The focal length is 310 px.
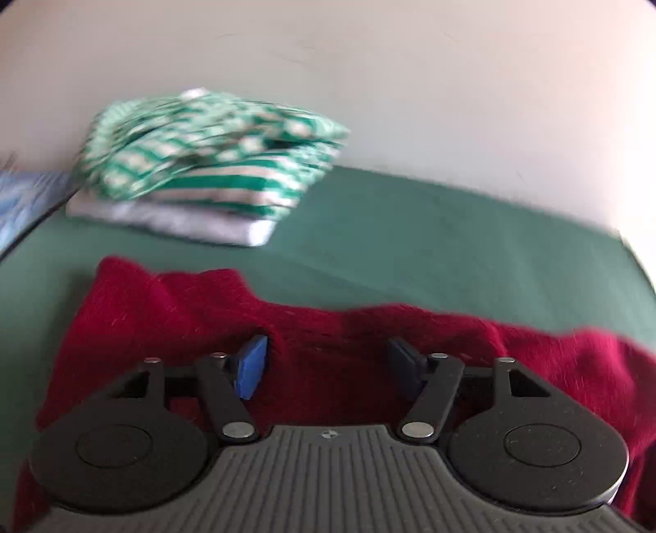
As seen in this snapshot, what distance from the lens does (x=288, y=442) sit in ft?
0.17

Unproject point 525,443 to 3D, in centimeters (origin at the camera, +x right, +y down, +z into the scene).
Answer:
(3.9, 3.4, 4.6)

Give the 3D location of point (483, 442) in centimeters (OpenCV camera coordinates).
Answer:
(3.0, 3.3, 4.9)

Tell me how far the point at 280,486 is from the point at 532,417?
0.05 metres

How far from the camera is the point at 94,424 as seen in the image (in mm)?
46

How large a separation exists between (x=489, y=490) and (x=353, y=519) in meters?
0.02

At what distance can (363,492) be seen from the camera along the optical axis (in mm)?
40

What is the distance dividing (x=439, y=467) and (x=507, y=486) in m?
0.01

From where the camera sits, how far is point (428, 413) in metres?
0.06

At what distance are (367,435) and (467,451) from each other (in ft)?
0.07

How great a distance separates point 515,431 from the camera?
0.162 ft

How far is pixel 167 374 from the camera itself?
0.08 metres

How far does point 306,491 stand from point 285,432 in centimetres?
1.8

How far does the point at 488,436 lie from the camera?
0.164ft

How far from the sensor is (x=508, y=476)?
0.129ft

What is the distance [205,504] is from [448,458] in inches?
1.71

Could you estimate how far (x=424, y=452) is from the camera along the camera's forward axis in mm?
48

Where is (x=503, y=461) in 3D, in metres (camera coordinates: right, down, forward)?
(0.032, 0.035, 0.043)
